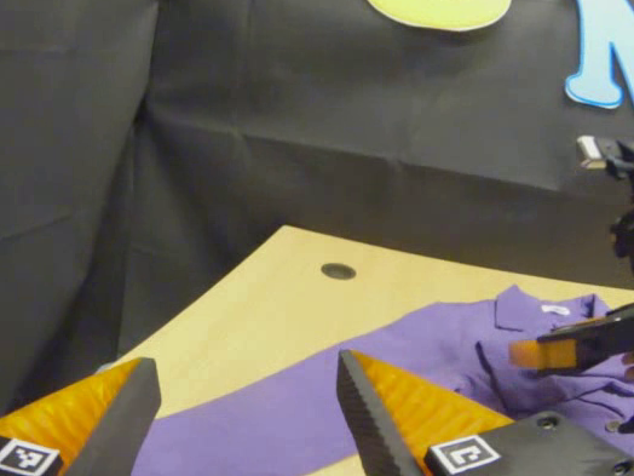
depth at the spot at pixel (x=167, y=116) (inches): 26
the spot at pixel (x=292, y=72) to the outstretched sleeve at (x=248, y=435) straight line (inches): 21
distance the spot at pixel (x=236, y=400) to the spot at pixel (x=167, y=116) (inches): 23
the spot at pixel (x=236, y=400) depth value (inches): 12
